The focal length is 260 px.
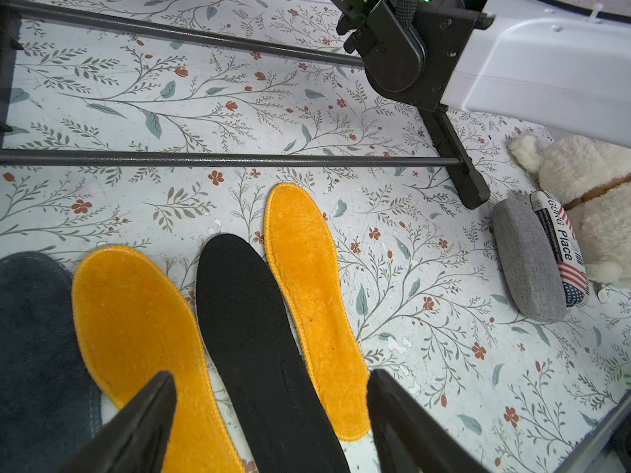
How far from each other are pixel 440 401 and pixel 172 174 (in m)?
0.343

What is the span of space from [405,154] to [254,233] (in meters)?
0.258

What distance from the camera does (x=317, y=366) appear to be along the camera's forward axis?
240mm

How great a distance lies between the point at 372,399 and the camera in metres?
0.090

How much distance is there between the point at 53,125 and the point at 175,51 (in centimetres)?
17.0

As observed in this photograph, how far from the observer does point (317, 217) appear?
298 mm

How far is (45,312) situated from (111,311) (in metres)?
0.045

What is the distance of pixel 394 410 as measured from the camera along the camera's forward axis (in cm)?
7.6

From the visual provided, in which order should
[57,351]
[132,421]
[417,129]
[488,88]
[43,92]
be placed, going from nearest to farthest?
[132,421], [57,351], [488,88], [43,92], [417,129]

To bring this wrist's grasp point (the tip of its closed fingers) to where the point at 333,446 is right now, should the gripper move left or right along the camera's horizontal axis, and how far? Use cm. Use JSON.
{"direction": "right", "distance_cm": 2.7}

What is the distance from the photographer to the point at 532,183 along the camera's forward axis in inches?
19.68

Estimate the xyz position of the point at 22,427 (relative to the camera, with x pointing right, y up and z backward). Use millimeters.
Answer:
(-188, -116, -145)

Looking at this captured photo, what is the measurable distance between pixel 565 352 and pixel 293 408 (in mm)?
358

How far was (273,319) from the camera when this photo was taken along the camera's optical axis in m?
0.238

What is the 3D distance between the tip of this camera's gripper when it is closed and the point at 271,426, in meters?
0.145

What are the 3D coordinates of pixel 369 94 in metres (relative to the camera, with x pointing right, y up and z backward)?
(0.080, 0.208, -0.427)

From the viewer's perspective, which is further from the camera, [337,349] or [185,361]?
[337,349]

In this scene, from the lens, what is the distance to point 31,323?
16.4cm

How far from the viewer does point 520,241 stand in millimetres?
382

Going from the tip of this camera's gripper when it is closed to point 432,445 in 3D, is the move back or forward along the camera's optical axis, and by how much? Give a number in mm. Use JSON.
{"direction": "back", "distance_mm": 33}

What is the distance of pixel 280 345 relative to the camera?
0.764ft

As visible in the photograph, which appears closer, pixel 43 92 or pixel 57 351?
pixel 57 351

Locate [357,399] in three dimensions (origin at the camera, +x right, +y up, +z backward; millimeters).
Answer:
(35, -135, -243)

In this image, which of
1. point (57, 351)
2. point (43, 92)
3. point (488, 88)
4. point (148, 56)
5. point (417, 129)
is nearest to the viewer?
point (57, 351)

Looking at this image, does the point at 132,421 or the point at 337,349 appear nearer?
the point at 132,421

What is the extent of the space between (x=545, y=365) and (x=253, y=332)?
35.1 cm

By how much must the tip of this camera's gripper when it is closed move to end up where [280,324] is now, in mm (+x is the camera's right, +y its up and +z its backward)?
(-20, -26, -145)
